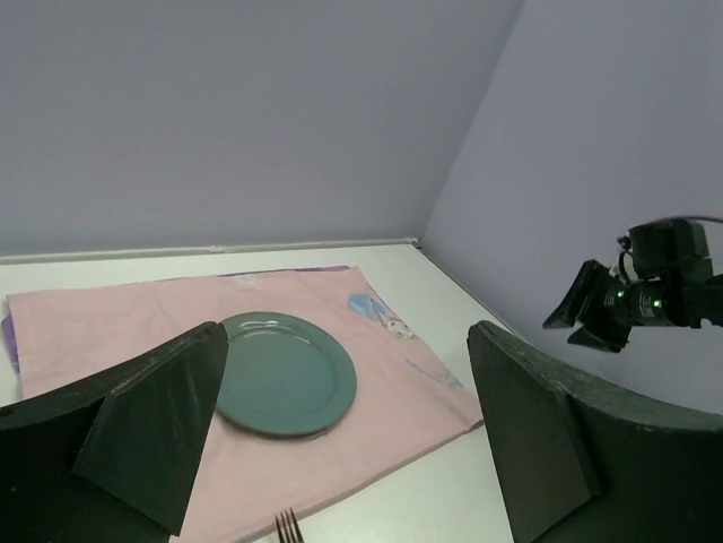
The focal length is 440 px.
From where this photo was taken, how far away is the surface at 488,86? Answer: That's 97.1 cm.
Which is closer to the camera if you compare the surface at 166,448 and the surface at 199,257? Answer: That would be the surface at 166,448.
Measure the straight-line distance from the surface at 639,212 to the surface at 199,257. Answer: 77.7 cm
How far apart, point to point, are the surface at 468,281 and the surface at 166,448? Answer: Best guess: 101.4 cm.
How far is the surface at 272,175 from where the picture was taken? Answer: Estimated at 81.4 cm.
